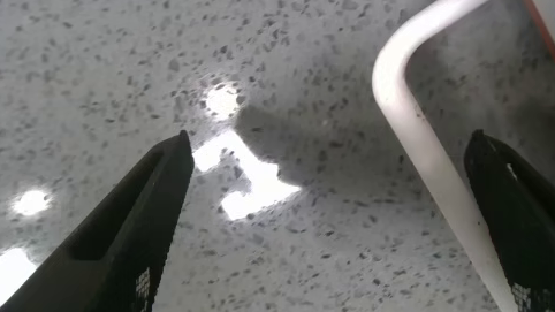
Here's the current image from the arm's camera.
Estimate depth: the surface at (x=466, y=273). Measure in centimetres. The camera is 15 centimetres from the surface at (x=466, y=273).
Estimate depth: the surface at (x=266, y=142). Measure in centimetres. The camera is 15 centimetres from the surface at (x=266, y=142).
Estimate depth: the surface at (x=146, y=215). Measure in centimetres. The camera is 9 centimetres from the surface at (x=146, y=215).
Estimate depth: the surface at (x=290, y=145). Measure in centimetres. The camera is 15 centimetres from the surface at (x=290, y=145).
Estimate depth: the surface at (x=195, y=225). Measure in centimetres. The camera is 17 centimetres from the surface at (x=195, y=225).
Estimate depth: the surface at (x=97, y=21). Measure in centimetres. The camera is 16 centimetres from the surface at (x=97, y=21).
